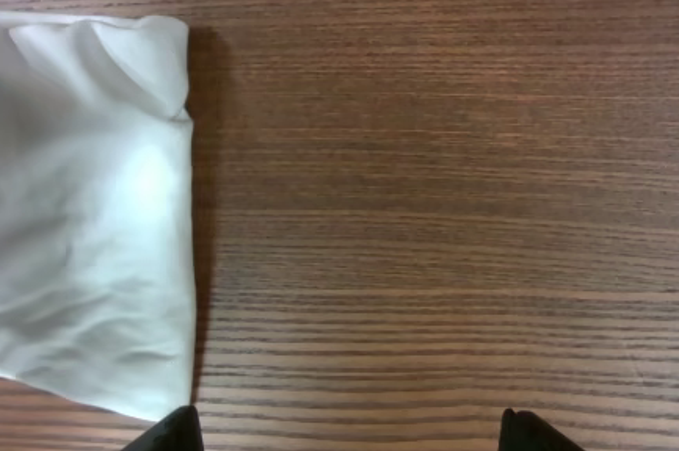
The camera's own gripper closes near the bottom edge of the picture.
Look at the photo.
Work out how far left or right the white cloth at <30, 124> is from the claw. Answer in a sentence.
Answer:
My estimate is 145 mm left.
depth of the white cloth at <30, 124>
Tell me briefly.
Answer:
About 219 mm.
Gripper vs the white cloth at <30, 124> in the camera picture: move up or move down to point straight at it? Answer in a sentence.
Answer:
Move up in the image.
